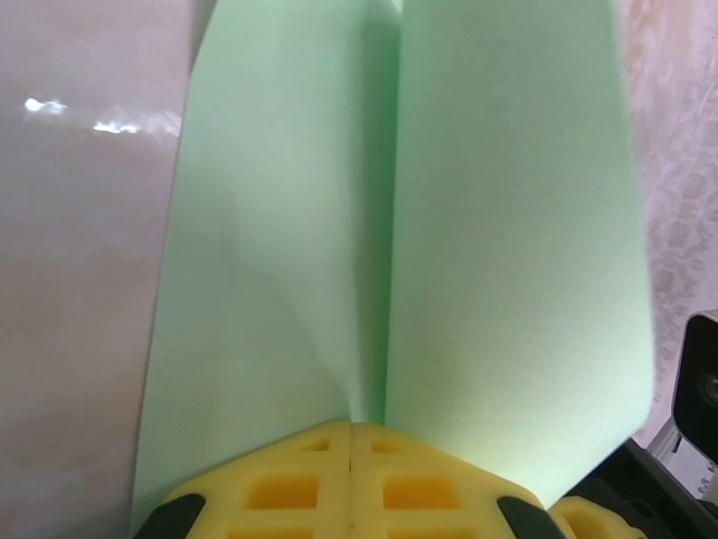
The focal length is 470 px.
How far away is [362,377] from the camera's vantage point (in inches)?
3.55

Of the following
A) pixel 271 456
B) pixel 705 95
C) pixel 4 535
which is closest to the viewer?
pixel 4 535

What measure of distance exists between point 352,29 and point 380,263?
0.124 feet

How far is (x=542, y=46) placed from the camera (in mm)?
70

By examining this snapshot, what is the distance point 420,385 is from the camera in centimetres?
8.2

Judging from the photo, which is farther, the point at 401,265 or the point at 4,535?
the point at 401,265

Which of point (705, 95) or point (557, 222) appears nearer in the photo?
point (557, 222)

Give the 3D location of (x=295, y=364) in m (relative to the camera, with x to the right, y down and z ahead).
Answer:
(-0.010, 0.016, 0.077)

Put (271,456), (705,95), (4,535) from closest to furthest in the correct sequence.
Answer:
(4,535) → (271,456) → (705,95)

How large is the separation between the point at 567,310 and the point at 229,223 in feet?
0.172

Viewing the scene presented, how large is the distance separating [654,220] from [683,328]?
200 mm

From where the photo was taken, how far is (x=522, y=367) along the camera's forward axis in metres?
0.075

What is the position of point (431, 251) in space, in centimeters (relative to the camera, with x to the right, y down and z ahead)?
(1.2, -0.3, 7.8)

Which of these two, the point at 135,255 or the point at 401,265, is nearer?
the point at 135,255

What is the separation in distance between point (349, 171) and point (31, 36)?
0.043 m

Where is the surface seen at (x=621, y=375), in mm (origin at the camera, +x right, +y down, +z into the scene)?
(43, 17, 77)

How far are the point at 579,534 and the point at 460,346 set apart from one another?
84 millimetres

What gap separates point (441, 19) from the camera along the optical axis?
0.072m

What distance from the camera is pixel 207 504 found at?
0.197ft

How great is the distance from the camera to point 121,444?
0.198 ft

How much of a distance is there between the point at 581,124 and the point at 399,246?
0.034 meters

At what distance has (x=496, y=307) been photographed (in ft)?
0.246

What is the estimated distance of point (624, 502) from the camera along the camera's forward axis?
5.15 inches
